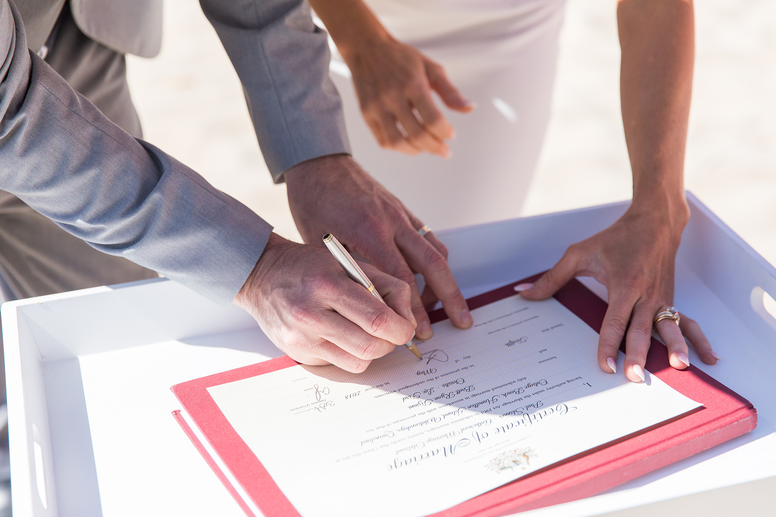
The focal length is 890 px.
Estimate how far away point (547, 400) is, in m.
0.616
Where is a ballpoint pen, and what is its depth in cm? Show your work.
Position in the image: (357, 275)
Opposite edges: (326, 234), (421, 358)
Size in pixels = √((421 - 326)² + (358 - 234)²) = 156 px
Physical size ≈ 11.3 cm
Depth = focal length · physical size / size in pixels = 890 · 11.3 / 156 = 64.5 cm
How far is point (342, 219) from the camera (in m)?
0.782
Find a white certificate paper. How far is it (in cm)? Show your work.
Position in the image: (440, 412)
Opposite edges: (250, 447), (693, 400)
Size in pixels = √((693 - 250)² + (447 - 400)²) = 445 px
Physical size ≈ 30.5 cm
Depth = focal length · physical size / size in pixels = 890 · 30.5 / 445 = 61.0 cm
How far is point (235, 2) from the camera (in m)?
0.842
